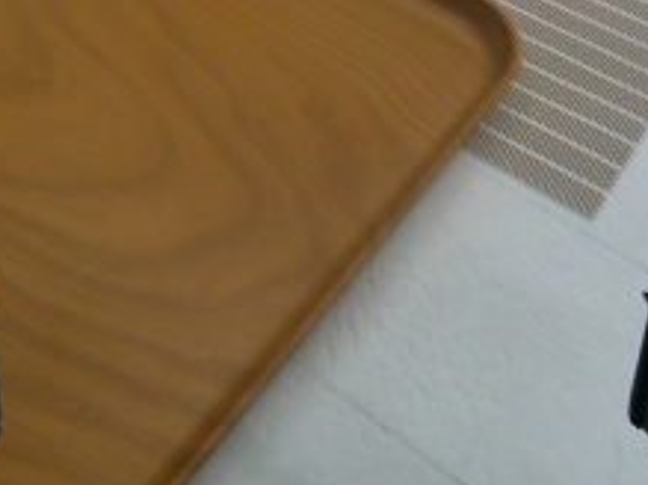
distance between the surface at (x=54, y=155) and the surface at (x=34, y=78) - 35 millimeters.
distance camera to the surface at (x=63, y=385) - 163 millimeters.
closest between the surface at (x=161, y=368) and the surface at (x=291, y=161) - The surface at (x=161, y=368).
